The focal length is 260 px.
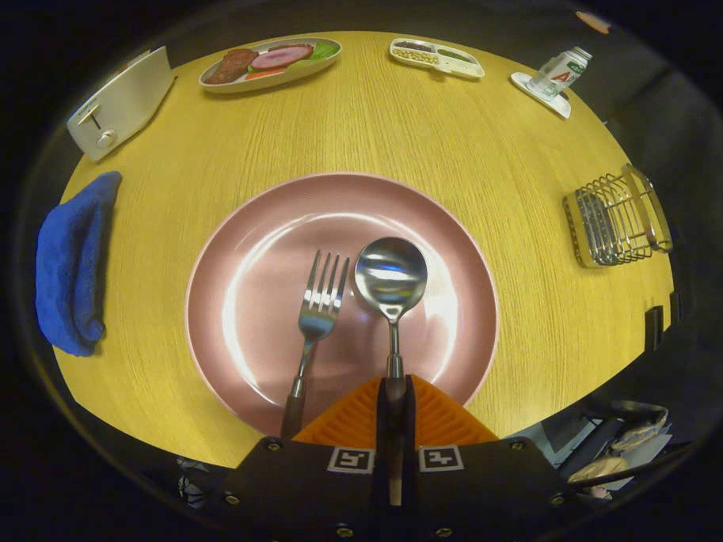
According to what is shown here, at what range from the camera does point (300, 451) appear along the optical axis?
63 mm

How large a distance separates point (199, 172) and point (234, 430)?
245mm

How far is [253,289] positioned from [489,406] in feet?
0.684

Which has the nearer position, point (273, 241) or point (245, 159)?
point (273, 241)

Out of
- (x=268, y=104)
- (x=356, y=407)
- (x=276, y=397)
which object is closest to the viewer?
(x=356, y=407)

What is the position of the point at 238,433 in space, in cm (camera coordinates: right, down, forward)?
(-10.0, 13.8, 14.3)

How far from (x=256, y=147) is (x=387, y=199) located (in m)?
0.137

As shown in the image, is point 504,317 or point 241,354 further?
point 504,317

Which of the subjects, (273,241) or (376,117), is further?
(376,117)

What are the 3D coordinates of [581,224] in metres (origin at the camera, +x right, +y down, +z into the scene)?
(0.227, -0.060, 0.195)

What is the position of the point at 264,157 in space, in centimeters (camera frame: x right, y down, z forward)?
(-8.8, -11.2, 19.5)

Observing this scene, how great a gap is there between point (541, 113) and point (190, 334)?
1.751 ft

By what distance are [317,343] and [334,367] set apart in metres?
0.021

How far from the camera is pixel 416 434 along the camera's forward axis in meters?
0.078

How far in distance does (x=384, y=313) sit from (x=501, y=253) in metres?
0.125

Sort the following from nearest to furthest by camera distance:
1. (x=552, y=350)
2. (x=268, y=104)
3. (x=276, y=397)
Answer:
(x=276, y=397) → (x=552, y=350) → (x=268, y=104)

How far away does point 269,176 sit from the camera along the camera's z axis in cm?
19.1

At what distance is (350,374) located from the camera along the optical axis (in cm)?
15.8

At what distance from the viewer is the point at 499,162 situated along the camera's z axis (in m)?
0.222

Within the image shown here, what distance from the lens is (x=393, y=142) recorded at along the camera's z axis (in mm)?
211

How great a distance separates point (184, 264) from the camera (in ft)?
0.554

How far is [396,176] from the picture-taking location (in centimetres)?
20.2

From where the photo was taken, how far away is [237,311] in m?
0.158
